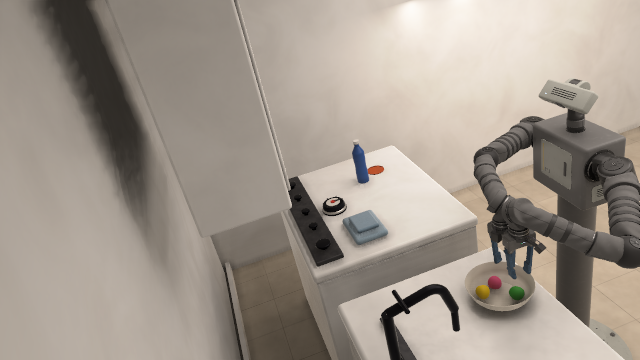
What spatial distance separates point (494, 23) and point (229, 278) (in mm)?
2678

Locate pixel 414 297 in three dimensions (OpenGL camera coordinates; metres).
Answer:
(0.285, -0.354, -1.480)

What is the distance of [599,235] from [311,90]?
2262 mm

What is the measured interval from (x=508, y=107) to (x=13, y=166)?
373.6 centimetres

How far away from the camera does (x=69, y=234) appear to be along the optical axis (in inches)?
37.25

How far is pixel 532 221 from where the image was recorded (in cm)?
152.7

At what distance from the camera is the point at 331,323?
2239 millimetres

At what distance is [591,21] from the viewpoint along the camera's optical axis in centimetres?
379.6

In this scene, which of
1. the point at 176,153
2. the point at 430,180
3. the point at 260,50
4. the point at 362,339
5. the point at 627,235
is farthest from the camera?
the point at 260,50

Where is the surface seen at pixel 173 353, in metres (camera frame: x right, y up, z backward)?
(-0.427, -0.506, -1.432)

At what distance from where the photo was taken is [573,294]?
2.238 m

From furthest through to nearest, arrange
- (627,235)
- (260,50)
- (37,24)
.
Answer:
1. (260,50)
2. (627,235)
3. (37,24)

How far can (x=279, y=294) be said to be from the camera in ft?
11.303

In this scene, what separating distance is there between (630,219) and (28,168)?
1.625 meters

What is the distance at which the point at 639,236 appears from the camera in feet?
4.855

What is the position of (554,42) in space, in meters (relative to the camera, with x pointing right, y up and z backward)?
(1.806, 1.059, -3.781)

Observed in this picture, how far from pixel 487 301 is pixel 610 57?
3.166 meters

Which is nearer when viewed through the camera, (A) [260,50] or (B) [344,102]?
(A) [260,50]

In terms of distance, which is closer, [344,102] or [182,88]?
[182,88]

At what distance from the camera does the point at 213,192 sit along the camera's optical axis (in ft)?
4.794

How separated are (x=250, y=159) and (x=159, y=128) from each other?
0.885 ft

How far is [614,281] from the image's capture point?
2.904 m

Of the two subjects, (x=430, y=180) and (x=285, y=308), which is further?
(x=285, y=308)
